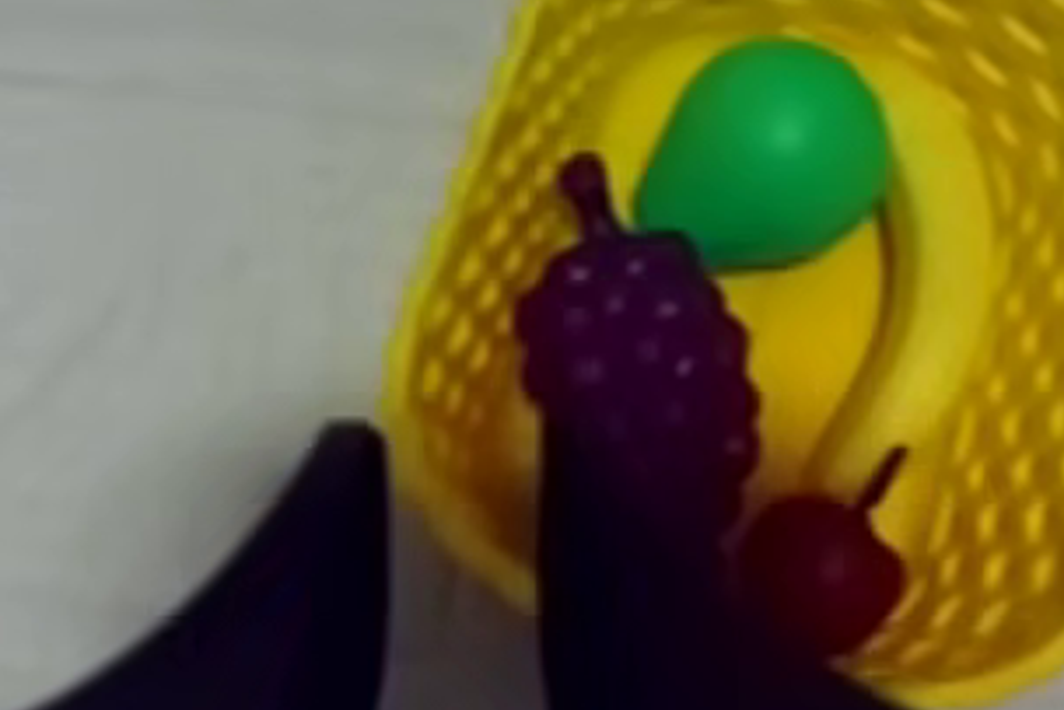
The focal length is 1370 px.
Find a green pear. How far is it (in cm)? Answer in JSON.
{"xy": [775, 148], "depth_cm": 36.1}
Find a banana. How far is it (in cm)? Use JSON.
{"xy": [929, 250], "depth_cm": 37.5}
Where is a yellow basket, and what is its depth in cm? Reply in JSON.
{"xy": [1058, 92], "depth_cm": 36.9}
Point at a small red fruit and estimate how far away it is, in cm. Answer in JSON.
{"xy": [817, 554], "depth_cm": 32.3}
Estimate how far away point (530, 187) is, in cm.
33.5
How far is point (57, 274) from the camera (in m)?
0.397
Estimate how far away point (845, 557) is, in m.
0.321
